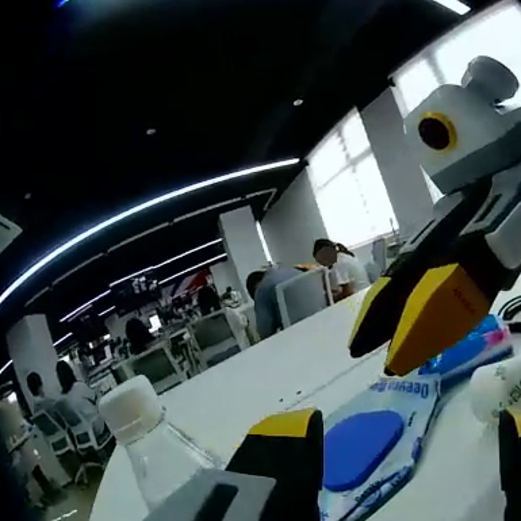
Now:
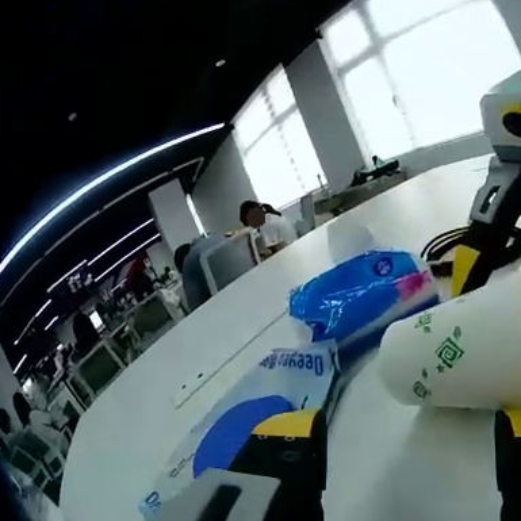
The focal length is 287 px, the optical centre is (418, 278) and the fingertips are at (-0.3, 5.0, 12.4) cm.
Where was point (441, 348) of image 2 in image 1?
[511, 390]
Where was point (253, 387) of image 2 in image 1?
[367, 403]
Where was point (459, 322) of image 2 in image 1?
out of view
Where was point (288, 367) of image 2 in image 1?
[398, 391]
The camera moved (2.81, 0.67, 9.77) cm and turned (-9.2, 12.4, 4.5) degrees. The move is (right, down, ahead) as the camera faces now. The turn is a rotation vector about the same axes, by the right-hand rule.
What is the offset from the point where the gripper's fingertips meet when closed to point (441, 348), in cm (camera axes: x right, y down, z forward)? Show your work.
In image 1: (511, 390)
Lens distortion: too large to triangulate
Depth ≈ 13.4 cm
Right of the camera = (x - centre x) · depth / focal length = (441 - 418) · 13.4 / 287 = 1.1 cm
Down from the camera = (y - centre y) · depth / focal length = (348 - 278) · 13.4 / 287 = 3.3 cm
Offset = (right, down, depth) - fingertips = (1.1, 3.3, 13.4) - (-0.3, 5.0, 12.4) = (1.4, -1.7, 1.0) cm
Between the fingers? maybe
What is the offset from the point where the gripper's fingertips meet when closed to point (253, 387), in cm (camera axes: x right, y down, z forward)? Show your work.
In image 1: (367, 403)
Lens distortion: too large to triangulate
Depth ≈ 21.1 cm
Right of the camera ≈ -14.7 cm
Down from the camera ≈ 9.7 cm
Offset = (right, down, depth) - fingertips = (-14.7, 9.7, 21.1) - (-0.3, 5.0, 12.4) = (-14.4, 4.7, 8.7) cm
Between the fingers? no
